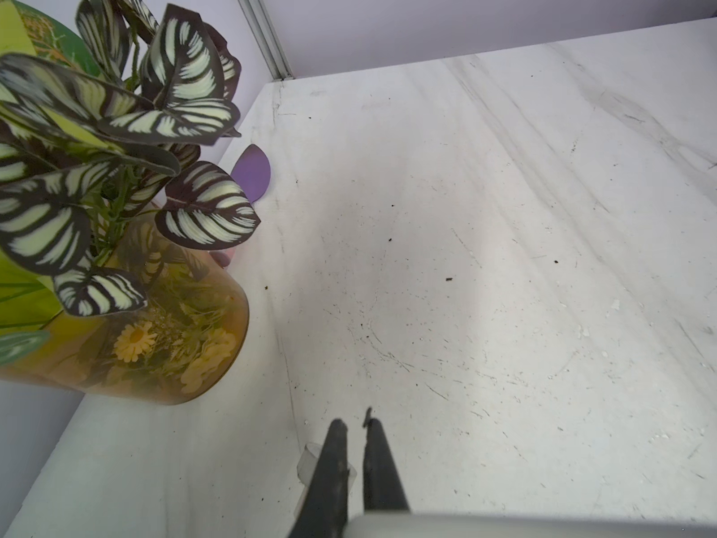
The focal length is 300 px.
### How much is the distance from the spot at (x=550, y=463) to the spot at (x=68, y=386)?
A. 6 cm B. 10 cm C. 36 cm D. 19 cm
C

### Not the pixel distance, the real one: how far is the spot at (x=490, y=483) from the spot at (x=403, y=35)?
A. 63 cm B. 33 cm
A

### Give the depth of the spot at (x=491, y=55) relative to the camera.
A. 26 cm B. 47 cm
B

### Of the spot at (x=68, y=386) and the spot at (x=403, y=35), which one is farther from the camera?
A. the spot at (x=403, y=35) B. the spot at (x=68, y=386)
A

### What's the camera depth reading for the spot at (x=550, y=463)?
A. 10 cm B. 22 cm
B

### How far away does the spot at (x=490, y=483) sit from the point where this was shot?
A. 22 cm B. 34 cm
A

